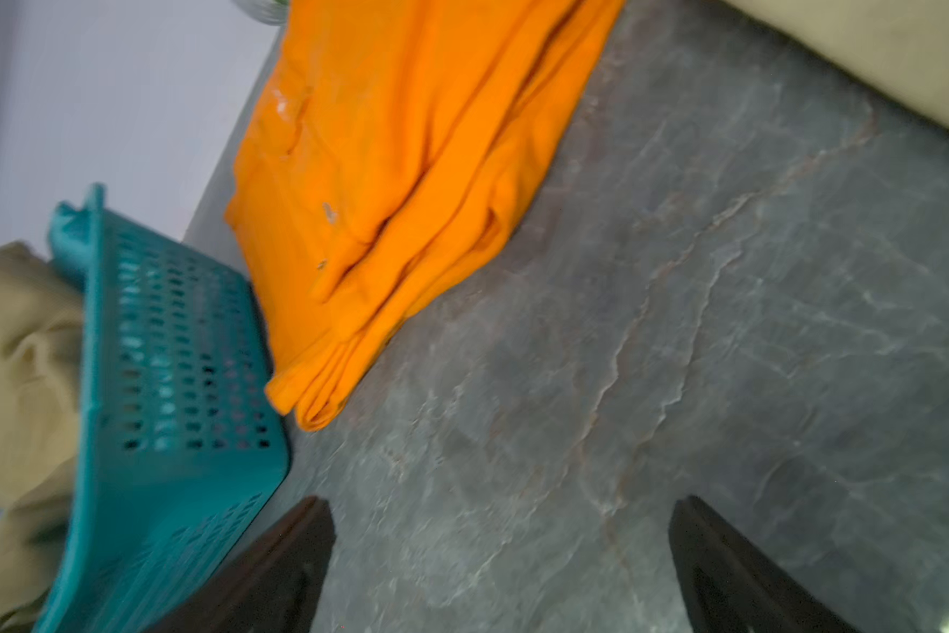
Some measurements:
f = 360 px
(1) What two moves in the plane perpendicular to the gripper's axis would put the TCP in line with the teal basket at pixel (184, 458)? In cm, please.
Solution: 17.0 cm to the left / 6.4 cm down
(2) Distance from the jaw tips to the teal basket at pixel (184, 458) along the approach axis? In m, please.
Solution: 0.081 m
